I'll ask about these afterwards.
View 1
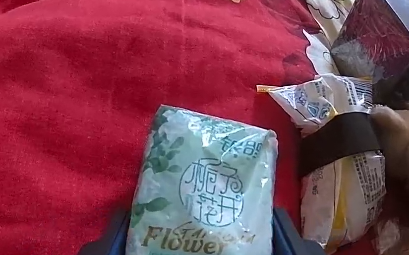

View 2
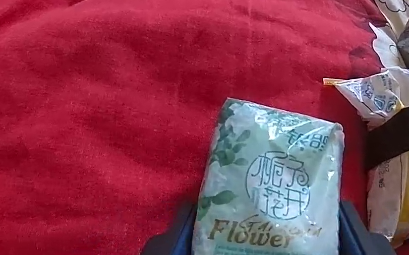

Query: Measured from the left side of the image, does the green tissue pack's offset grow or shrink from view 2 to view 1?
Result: Shrink.
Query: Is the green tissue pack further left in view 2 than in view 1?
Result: No.
